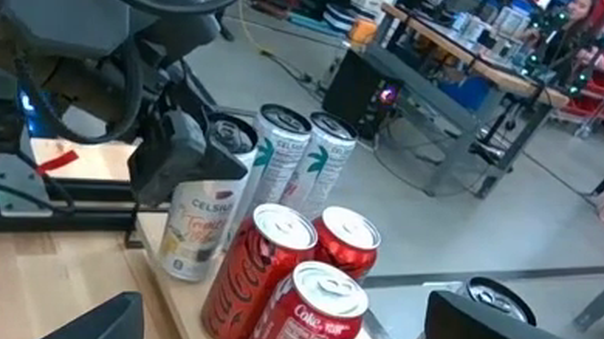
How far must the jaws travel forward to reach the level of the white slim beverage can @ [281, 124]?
0.381 m

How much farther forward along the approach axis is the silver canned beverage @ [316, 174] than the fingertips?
0.409 m

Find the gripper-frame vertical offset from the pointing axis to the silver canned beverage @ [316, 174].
down by 0.073 m

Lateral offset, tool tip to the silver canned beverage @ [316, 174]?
right by 0.058 m

